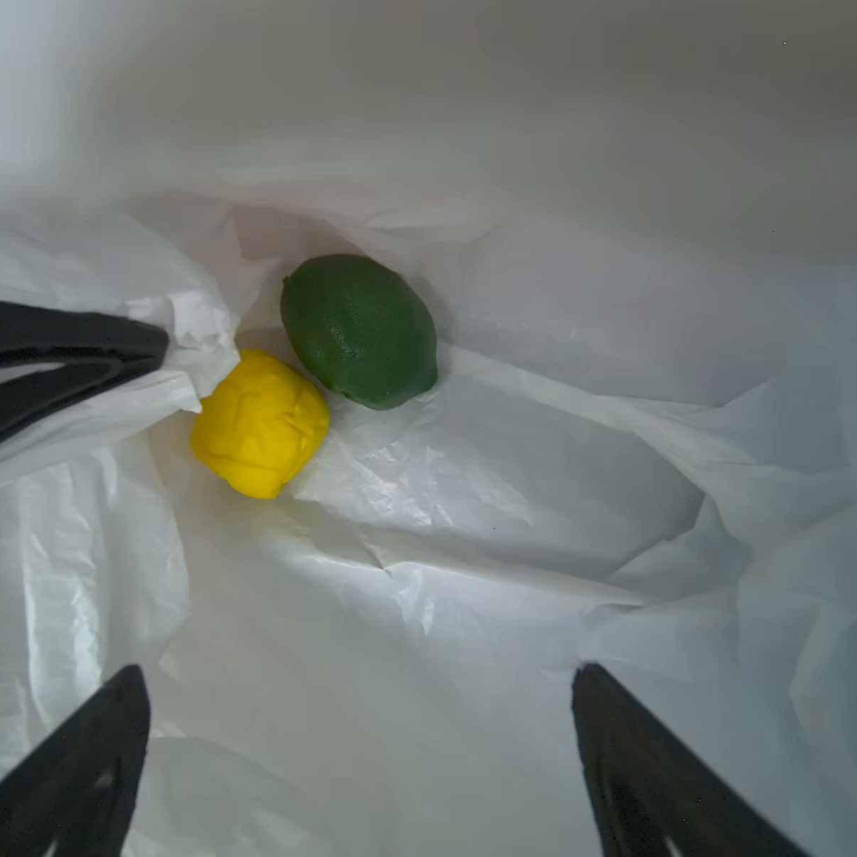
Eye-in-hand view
does the tool need to go right to center on the bumpy yellow fruit at column 258, row 433
Return a boolean.
False
If the end effector travels 0.09m straight along where it's pointed, does it stop short of the bumpy yellow fruit at column 258, row 433? Return a boolean.
True
the dark green fruit at column 358, row 323 less than 0.067m from the end effector fingertips
Return a boolean.
False
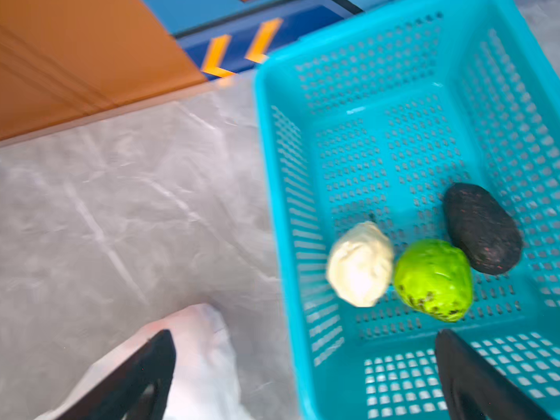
does the tool need to go right to center on the bright green fruit at column 433, row 287
Return a boolean.
True
If the end effector travels 0.061m straight along where it's pointed, does it stop short of the bright green fruit at column 433, row 287? Return a boolean.
True
the cream-white fruit at column 361, row 258 less than 0.29m from the end effector fingertips
Return a boolean.
True
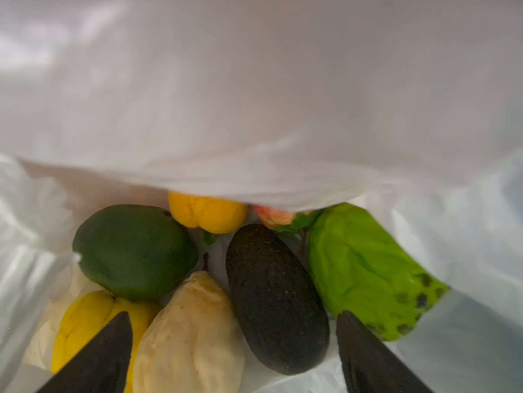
does the tool need to go right to center on the fruit at column 282, row 316
Return a boolean.
True
If the end effector travels 0.074m straight along where it's pointed, does it stop short of the fruit at column 282, row 316? Return a boolean.
False
